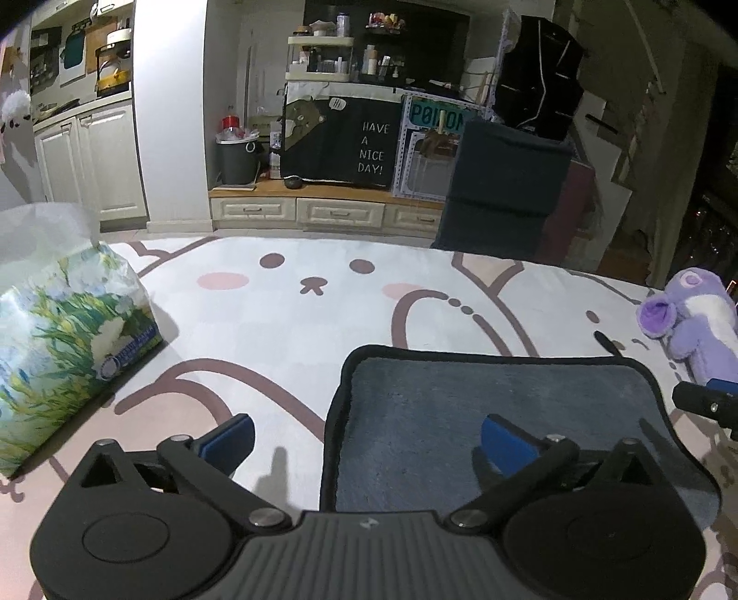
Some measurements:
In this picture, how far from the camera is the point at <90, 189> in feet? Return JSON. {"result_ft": 5.0}
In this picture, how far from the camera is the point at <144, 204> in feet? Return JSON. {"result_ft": 5.5}
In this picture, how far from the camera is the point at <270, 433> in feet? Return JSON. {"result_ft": 0.6}
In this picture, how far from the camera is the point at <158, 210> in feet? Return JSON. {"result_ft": 5.6}
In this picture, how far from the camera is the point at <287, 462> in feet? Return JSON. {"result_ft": 0.6}
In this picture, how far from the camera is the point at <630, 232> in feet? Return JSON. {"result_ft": 7.3}
